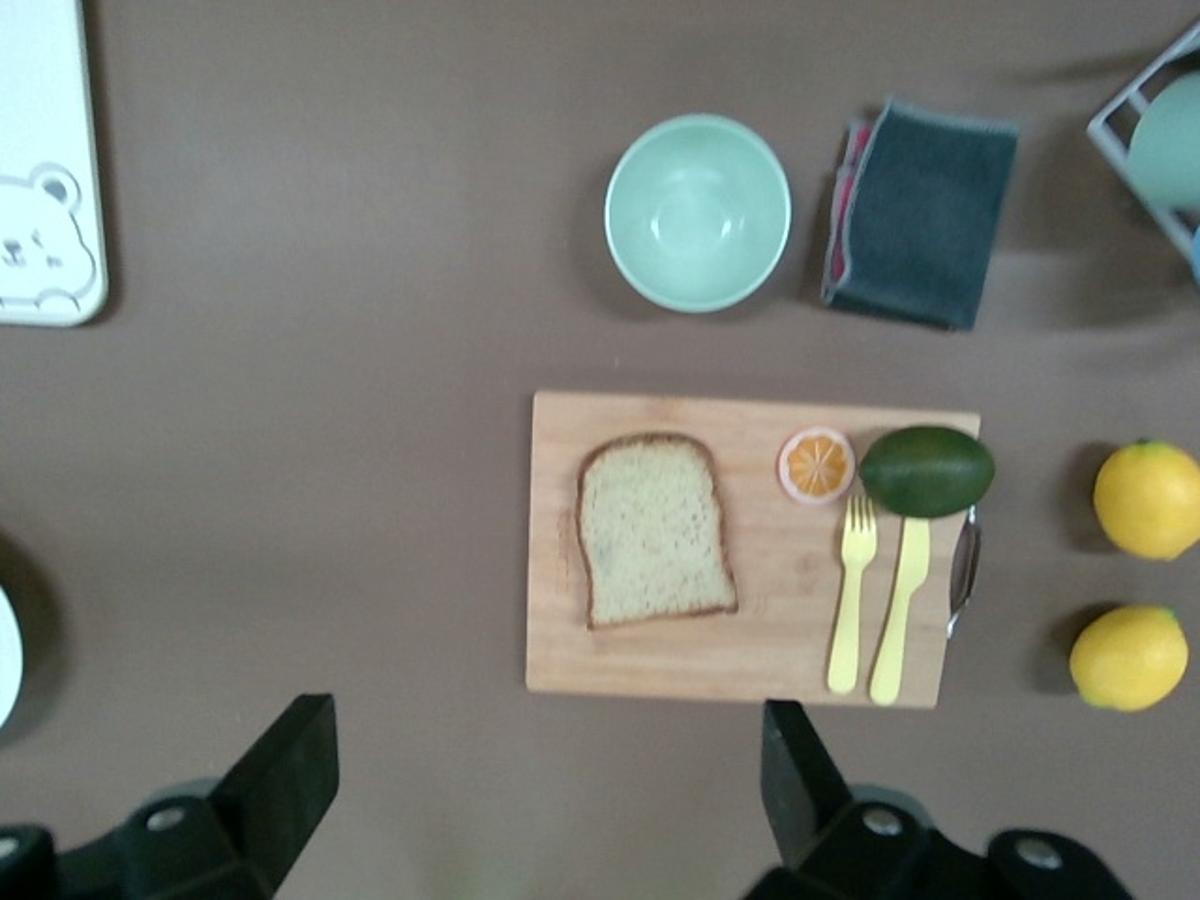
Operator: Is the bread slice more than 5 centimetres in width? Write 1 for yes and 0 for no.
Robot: 1
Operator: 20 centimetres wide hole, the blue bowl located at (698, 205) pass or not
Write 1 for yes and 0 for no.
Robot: 1
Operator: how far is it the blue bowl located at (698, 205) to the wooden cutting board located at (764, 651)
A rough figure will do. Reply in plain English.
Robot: The distance separating the blue bowl located at (698, 205) and the wooden cutting board located at (764, 651) is roughly 34 centimetres.
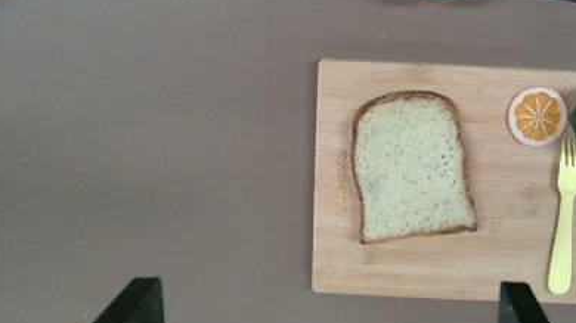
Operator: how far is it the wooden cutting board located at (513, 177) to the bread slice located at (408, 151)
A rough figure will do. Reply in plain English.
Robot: The distance separating the wooden cutting board located at (513, 177) and the bread slice located at (408, 151) is roughly 11 centimetres.
